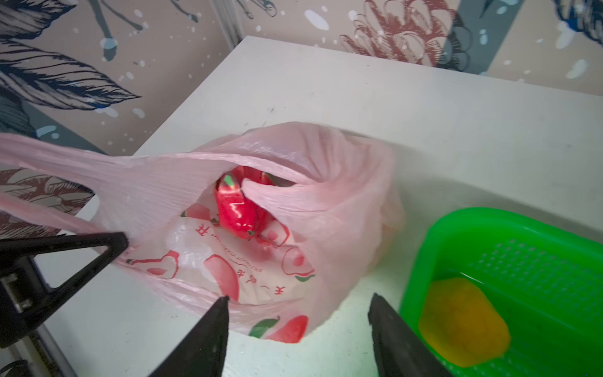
If you removed whichever of the yellow-orange fruit located at <463, 323> or the red dragon fruit located at <236, 212> is further right in the image, which would remain?
Answer:
the red dragon fruit
Trimming the image from the bottom edge upward, which of the red dragon fruit located at <236, 212> or the yellow-orange fruit located at <463, 323> stays visible longer?
Answer:
the red dragon fruit
In a frame centered on the yellow-orange fruit located at <463, 323> with image x pointing right, is the x coordinate of the red dragon fruit located at <236, 212> positive or negative?
Answer:
negative
